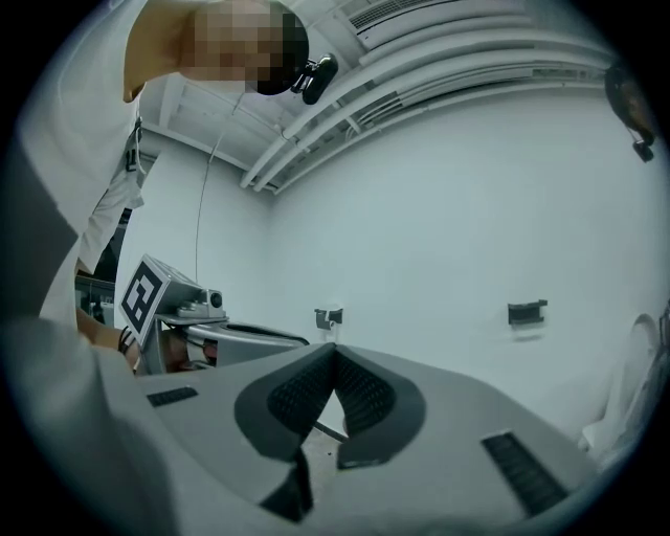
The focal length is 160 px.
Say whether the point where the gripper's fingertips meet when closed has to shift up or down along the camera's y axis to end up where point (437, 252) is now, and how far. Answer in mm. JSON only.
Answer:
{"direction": "up", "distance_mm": 117}

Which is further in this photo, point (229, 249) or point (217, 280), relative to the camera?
point (229, 249)

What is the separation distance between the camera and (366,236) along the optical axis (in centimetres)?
105.4

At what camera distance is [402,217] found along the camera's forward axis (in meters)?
0.918

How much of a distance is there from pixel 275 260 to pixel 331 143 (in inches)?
56.92

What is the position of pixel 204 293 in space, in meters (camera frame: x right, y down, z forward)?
(-0.146, 0.032, 0.145)

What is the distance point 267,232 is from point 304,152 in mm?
1142

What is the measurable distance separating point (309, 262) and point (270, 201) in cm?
129.4

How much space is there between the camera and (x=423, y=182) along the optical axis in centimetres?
85.8

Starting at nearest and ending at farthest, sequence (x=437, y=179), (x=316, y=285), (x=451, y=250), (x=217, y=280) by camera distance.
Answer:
(x=451, y=250), (x=437, y=179), (x=316, y=285), (x=217, y=280)

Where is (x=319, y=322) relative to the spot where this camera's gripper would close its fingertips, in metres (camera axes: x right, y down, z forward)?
(-0.107, 0.349, 0.947)

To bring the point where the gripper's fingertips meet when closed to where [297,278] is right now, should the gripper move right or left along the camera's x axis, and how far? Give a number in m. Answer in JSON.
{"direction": "left", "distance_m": 0.348}

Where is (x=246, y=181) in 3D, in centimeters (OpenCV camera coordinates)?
(-108.3, -100.3, 163.7)

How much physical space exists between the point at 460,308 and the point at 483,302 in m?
0.116

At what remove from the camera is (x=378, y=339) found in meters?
0.876

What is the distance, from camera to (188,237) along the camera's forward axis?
1.247m

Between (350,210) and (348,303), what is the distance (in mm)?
688

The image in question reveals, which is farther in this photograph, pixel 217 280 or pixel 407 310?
pixel 217 280

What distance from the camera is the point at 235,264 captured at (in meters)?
1.585

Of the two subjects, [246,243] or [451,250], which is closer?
[451,250]

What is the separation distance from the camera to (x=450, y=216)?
739 mm

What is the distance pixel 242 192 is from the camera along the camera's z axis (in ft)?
5.708

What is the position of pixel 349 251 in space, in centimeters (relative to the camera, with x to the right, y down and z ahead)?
(9.1, -9.3, 112.7)

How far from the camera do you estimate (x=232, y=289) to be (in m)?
1.526

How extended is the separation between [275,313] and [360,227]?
4.003 feet

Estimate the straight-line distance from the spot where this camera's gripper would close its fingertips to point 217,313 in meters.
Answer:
0.137

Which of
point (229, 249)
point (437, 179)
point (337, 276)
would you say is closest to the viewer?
point (437, 179)
